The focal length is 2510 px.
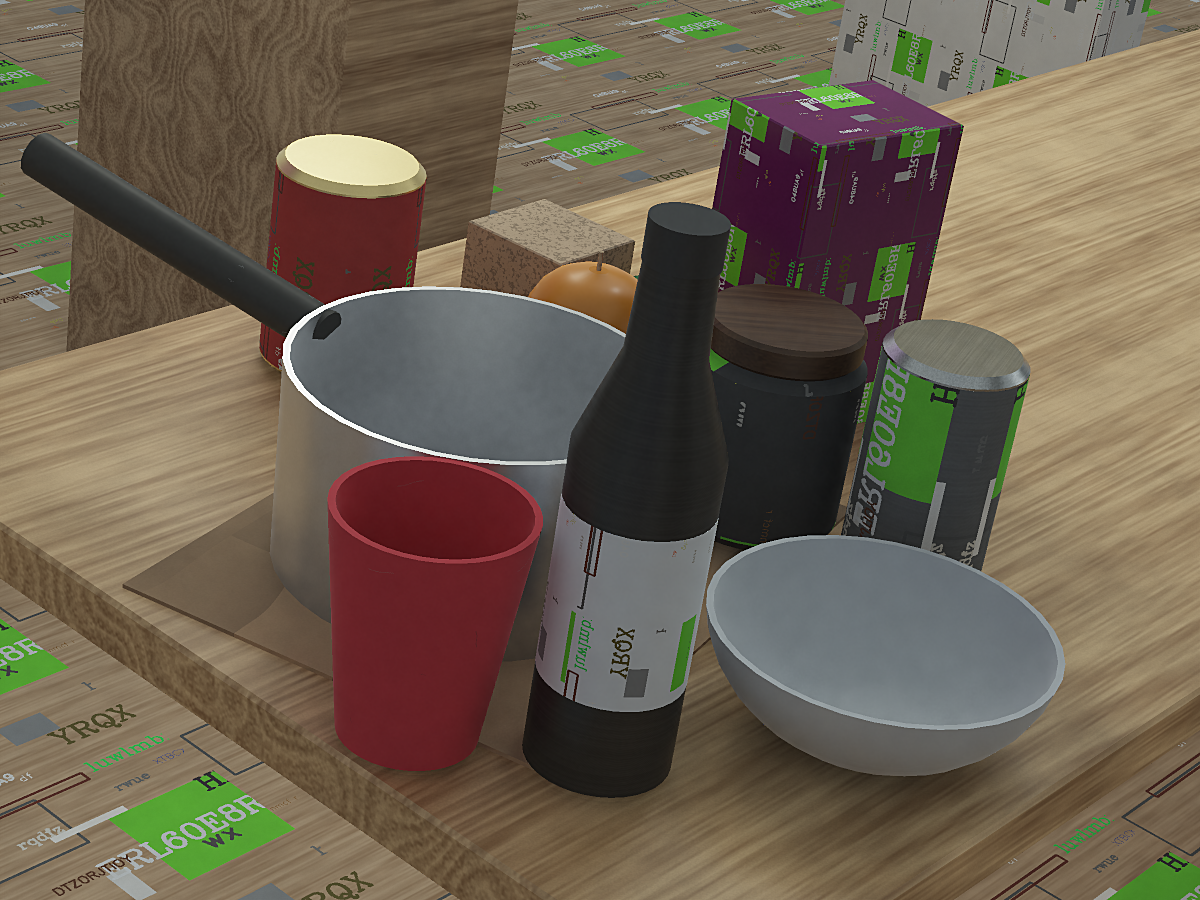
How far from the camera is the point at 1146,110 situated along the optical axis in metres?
1.85

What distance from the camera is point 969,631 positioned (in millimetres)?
1080

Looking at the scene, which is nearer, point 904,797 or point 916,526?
point 904,797

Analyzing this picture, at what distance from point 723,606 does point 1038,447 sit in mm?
326

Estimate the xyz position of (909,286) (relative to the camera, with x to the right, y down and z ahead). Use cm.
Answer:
(15.8, -8.3, 128.3)

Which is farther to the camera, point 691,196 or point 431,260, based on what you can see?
point 691,196

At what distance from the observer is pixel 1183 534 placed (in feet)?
4.10

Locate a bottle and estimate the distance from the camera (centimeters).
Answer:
(635, 529), 92.0 centimeters

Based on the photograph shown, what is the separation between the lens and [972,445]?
1094mm

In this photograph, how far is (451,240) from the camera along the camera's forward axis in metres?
2.53

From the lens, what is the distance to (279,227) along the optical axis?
1230 mm

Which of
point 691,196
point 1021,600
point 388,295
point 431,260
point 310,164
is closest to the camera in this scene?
point 1021,600

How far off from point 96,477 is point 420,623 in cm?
27.2

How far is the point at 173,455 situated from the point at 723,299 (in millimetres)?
266

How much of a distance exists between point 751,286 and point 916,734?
28.6 cm

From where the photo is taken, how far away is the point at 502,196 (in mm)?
3316

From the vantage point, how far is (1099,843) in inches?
85.89

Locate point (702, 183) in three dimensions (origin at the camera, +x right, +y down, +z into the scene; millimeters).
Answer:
(65, -168, 1587)

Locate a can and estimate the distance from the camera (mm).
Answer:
(937, 438), 1092 mm
